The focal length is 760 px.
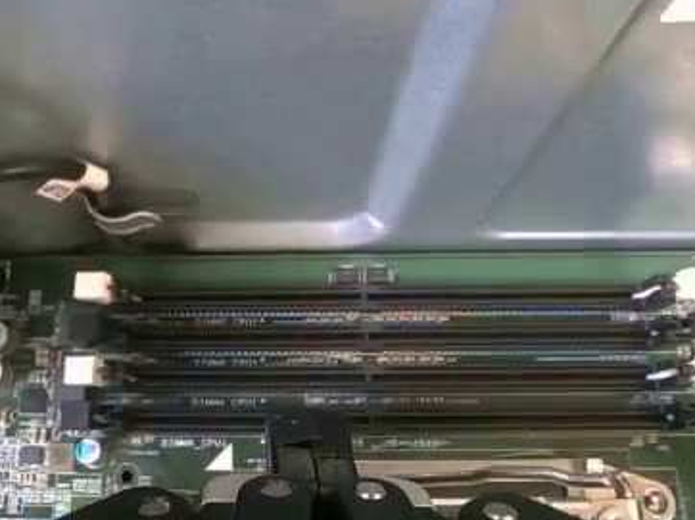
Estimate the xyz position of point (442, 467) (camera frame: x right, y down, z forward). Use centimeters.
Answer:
(2.2, 4.9, 19.0)

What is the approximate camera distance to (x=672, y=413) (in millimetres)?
193

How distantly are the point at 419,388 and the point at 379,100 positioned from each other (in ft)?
0.278

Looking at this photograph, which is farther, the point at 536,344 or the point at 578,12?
the point at 536,344

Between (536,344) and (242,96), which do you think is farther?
(536,344)

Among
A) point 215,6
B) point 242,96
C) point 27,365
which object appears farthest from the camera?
point 27,365

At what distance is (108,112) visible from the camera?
5.28 inches

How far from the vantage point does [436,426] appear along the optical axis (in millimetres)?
193

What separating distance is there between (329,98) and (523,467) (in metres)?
0.106

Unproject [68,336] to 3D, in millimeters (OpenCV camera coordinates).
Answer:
(-67, 18, 176)

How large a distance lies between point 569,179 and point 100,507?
115 mm

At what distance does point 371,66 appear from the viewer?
4.91 inches

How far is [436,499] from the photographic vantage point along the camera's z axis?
0.187 meters

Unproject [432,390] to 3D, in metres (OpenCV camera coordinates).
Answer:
(0.021, 0.032, 0.195)

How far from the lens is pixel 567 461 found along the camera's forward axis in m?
0.193

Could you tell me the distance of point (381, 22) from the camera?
0.369 feet

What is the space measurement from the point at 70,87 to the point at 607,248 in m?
0.143

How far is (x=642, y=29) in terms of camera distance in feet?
0.373

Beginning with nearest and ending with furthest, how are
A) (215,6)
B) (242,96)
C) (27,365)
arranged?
(215,6), (242,96), (27,365)

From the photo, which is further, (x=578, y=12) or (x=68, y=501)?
(x=68, y=501)

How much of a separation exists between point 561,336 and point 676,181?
0.050 m

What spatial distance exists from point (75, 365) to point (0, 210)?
4.0 centimetres

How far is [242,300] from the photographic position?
7.76 inches
